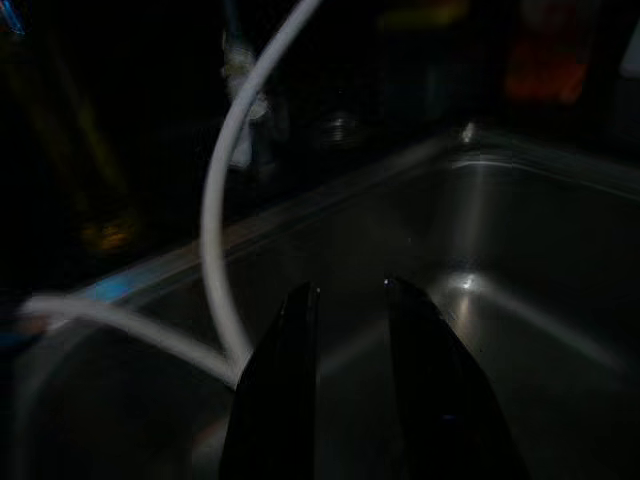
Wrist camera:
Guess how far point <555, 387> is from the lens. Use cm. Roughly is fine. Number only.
40
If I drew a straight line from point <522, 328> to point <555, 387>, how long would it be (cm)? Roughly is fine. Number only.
7
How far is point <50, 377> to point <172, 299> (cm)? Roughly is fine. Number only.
9
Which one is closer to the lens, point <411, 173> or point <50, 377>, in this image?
point <50, 377>
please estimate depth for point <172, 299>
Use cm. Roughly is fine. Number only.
31
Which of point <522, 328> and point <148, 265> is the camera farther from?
point <522, 328>
